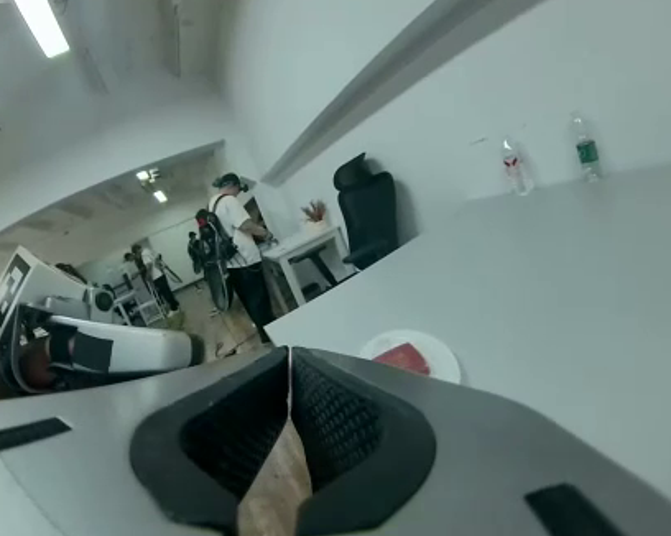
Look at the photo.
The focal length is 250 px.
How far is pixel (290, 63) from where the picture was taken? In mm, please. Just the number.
1210

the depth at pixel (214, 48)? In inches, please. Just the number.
72.3

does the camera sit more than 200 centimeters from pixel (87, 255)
Yes

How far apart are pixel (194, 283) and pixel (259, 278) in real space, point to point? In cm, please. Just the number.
336.8

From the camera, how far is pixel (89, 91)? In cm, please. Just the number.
146.1

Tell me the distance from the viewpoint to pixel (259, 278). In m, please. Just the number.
2.003

